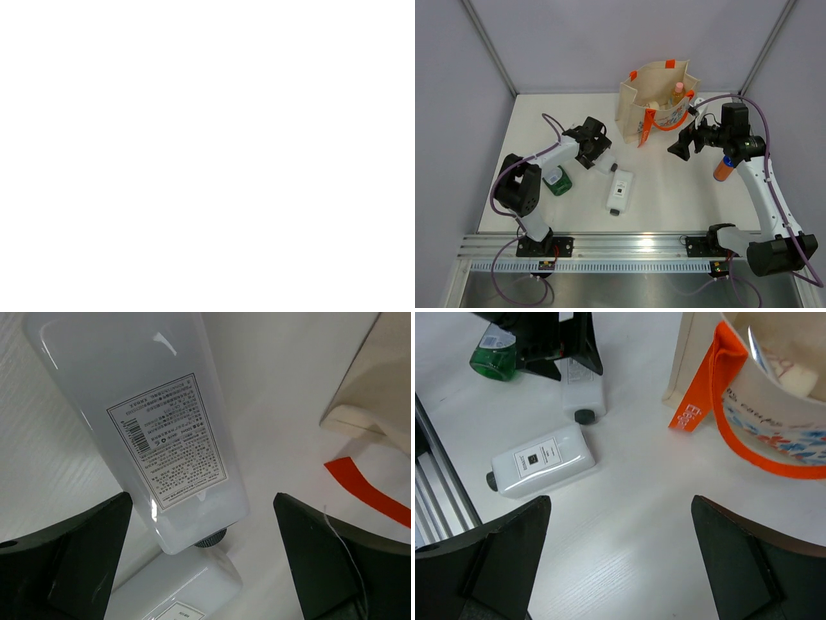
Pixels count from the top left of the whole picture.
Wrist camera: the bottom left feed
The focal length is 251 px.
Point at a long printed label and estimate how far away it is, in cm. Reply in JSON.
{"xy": [161, 421], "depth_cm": 13.5}
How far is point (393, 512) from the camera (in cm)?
23.4
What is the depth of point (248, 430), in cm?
21.4
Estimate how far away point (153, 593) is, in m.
0.215
